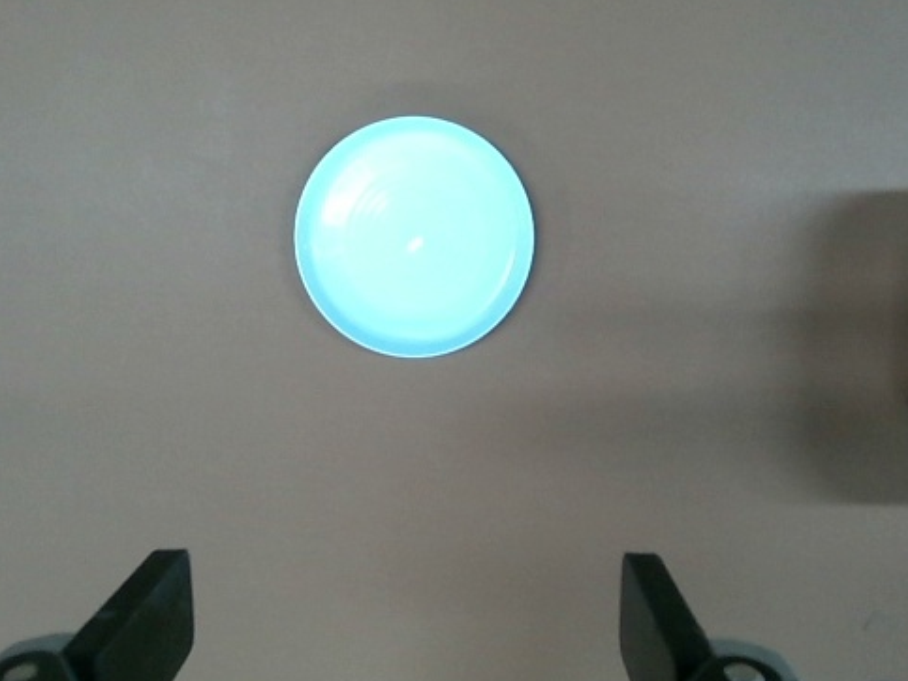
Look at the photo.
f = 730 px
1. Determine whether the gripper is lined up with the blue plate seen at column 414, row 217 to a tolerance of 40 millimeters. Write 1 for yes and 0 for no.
0
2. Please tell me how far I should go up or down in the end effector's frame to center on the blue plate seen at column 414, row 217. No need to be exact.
up by 11 centimeters
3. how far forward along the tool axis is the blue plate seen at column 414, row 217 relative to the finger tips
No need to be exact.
42 centimeters
